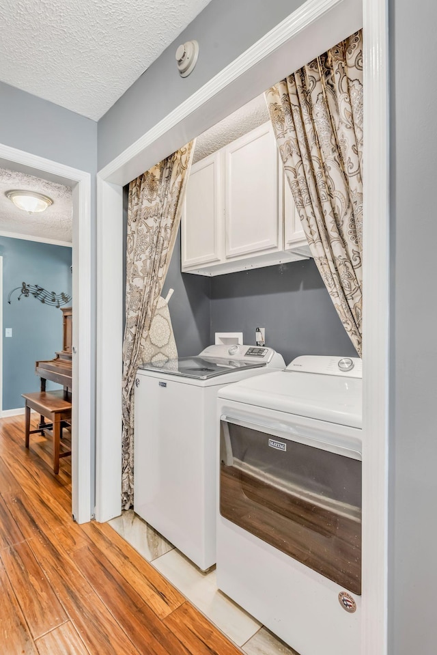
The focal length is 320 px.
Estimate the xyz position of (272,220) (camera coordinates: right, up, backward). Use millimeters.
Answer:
(306, 600, -1824)

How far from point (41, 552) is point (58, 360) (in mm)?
2285

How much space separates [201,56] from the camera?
1295 millimetres

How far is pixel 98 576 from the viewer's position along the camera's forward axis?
1566 millimetres

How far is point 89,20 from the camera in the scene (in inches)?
53.0

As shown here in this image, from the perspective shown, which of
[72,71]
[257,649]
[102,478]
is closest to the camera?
[257,649]

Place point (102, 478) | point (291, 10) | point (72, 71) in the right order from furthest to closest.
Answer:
1. point (102, 478)
2. point (72, 71)
3. point (291, 10)

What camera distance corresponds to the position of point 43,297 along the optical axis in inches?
179

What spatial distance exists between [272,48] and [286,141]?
0.29 m

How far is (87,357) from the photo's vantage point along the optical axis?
2027 mm

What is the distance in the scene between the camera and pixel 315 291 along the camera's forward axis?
1.96m

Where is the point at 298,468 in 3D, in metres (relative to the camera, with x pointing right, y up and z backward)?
(0.28, -0.50, -1.14)

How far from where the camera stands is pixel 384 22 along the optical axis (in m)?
0.77

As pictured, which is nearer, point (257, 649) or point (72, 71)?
point (257, 649)

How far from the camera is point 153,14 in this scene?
131 cm

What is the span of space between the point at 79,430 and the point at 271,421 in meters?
1.35

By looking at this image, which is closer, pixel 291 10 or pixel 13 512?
pixel 291 10

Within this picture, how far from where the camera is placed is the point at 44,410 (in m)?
2.88

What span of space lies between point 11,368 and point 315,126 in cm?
455

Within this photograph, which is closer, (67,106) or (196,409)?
(196,409)

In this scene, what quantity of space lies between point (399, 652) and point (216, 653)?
734 mm

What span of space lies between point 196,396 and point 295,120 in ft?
4.08

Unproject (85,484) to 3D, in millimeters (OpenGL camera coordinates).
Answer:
(-828, -974, -2010)
